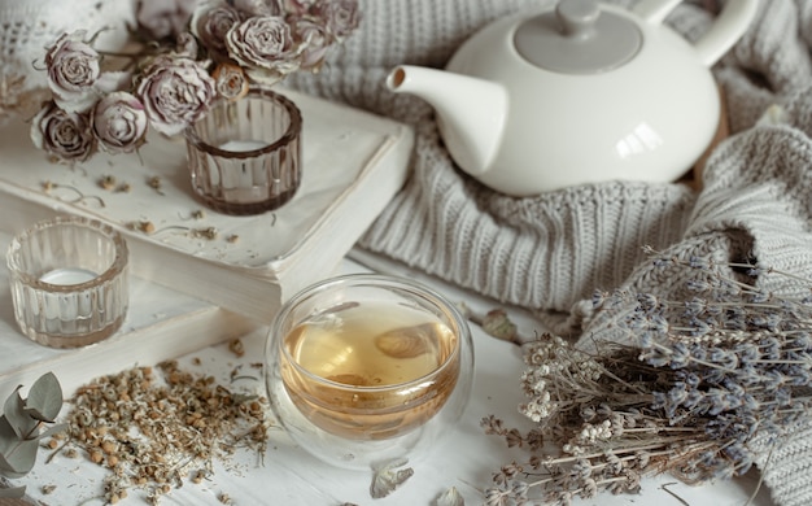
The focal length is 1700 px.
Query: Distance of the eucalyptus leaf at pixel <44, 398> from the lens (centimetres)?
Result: approximately 87.2 cm
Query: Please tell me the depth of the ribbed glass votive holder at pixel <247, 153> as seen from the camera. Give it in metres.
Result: approximately 0.945 m
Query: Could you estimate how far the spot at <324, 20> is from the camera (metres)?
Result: approximately 0.969 m
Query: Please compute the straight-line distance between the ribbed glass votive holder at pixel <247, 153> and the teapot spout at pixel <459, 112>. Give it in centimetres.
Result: approximately 12.7 cm
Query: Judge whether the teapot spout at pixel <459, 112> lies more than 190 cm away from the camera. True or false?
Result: false
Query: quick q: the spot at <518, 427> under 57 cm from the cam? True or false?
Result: false
